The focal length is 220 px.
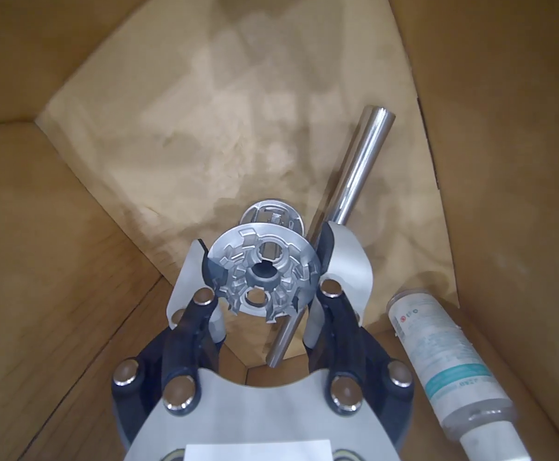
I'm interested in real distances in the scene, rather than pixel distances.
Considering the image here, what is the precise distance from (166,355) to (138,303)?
0.12m

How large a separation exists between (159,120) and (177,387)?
14.9 centimetres

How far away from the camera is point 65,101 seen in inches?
5.19

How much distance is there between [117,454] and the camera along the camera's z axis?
11.3cm

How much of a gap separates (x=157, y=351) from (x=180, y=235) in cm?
11.3

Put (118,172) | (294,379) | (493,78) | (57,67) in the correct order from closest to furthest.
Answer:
(493,78), (57,67), (118,172), (294,379)

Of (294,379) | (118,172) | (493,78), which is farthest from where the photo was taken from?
(294,379)

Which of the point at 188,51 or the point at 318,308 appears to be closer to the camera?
the point at 318,308

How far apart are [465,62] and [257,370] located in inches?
11.63

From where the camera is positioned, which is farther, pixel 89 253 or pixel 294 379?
pixel 294 379

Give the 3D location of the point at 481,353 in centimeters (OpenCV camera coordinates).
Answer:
(15.1, 9.2, 16.2)

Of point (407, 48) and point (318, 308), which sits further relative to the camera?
point (407, 48)

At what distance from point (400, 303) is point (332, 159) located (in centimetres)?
13.9

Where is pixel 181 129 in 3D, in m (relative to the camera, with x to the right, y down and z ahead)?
(-0.065, -0.066, 0.143)

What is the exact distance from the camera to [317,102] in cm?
13.6

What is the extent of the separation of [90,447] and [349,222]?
8.00 inches

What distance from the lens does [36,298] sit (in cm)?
10.7

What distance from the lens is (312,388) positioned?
0.06 metres

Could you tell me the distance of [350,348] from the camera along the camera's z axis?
7.0cm

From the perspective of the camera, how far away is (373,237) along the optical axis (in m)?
0.18

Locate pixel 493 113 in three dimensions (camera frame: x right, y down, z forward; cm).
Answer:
(9.3, -5.1, 9.1)

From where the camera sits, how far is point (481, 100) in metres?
0.09

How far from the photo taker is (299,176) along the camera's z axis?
0.514ft
